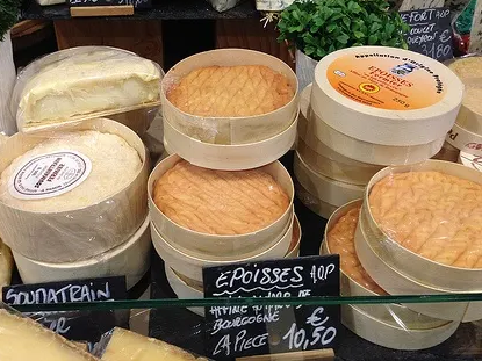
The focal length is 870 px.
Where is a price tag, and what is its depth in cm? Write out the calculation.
Location: (73, 295)
Endpoints: (2, 298), (128, 313)
Apparent size = sqrt((128 - 2)^2 + (313 - 298)^2) = 127 px
Real size: about 9.6 cm
Distance from the camera = focal length * real size / apparent size = 870 * 9.6 / 127 = 65.8 cm
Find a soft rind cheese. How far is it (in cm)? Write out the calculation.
Location: (84, 85)
Endpoints: (14, 98), (160, 71)
Apparent size = sqrt((160 - 14)^2 + (98 - 71)^2) = 148 px
Real size: about 13.7 cm
Distance from the camera = focal length * real size / apparent size = 870 * 13.7 / 148 = 80.5 cm
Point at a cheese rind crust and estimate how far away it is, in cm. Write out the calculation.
Location: (220, 199)
Endpoints: (153, 193), (288, 204)
Apparent size = sqrt((288 - 153)^2 + (204 - 193)^2) = 135 px
Real size: about 10.8 cm
Distance from the camera = focal length * real size / apparent size = 870 * 10.8 / 135 = 69.6 cm
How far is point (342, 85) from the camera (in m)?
0.727
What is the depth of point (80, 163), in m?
0.743
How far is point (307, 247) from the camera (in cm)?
76.8
